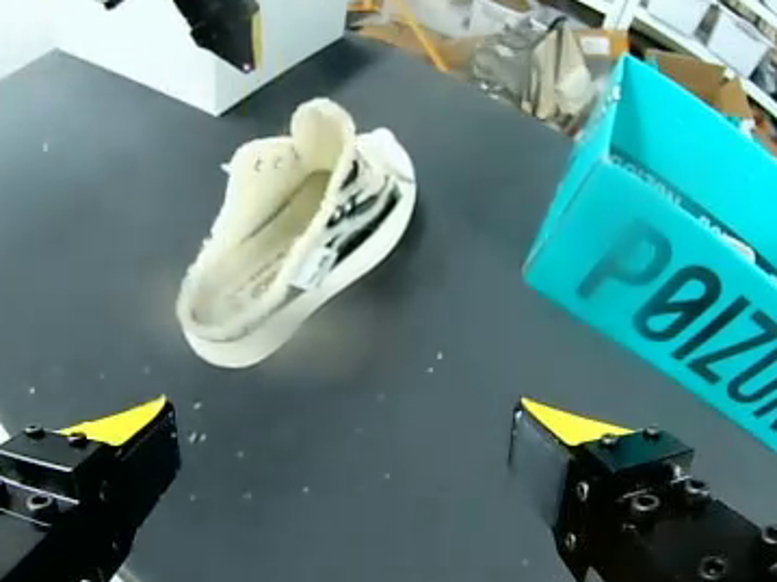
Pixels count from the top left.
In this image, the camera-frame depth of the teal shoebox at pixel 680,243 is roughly 27.8 centimeters.
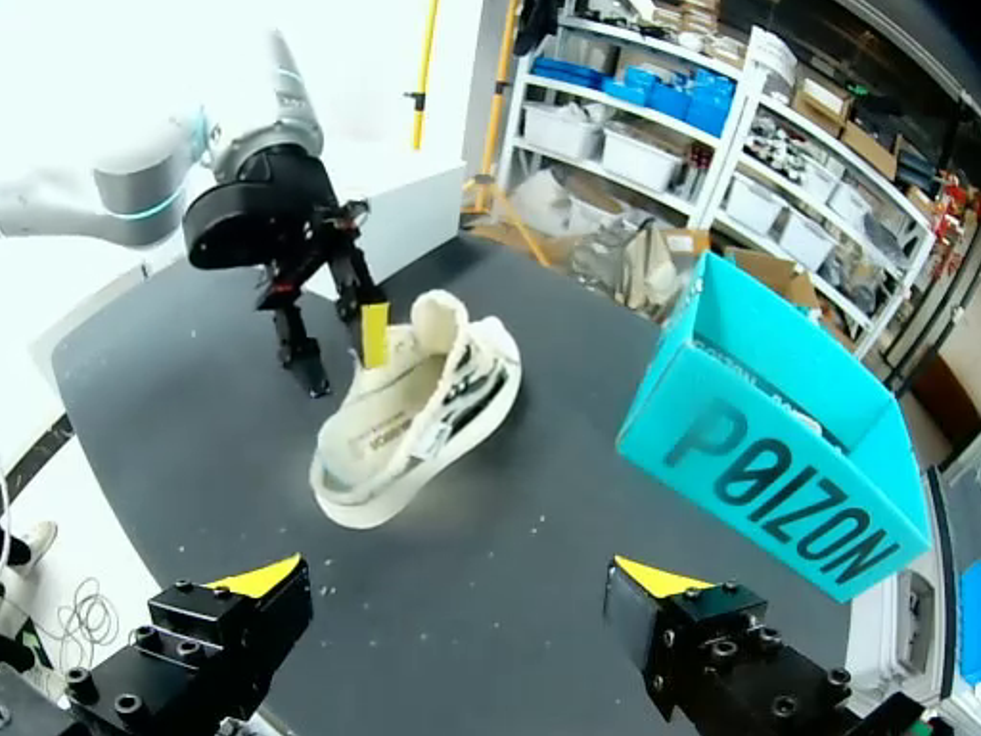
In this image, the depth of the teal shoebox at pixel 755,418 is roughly 27.8 centimeters.
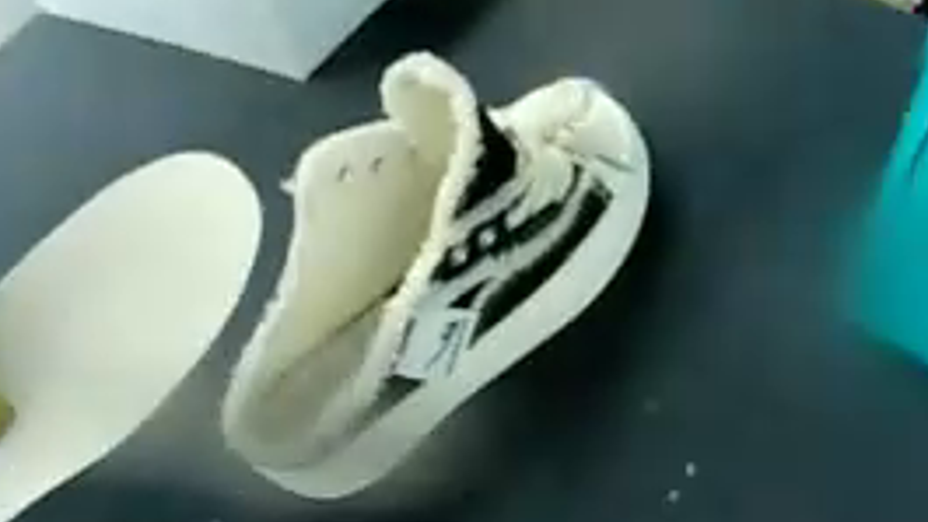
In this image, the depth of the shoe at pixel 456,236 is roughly 27.6 centimeters.
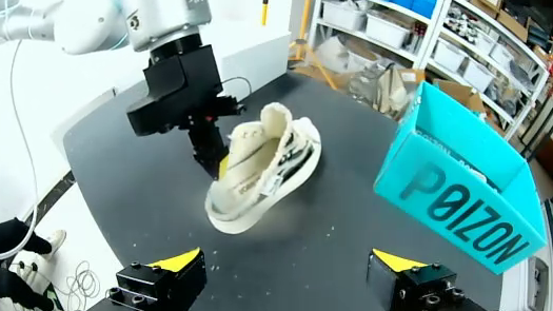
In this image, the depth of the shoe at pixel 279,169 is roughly 32.4 centimeters.
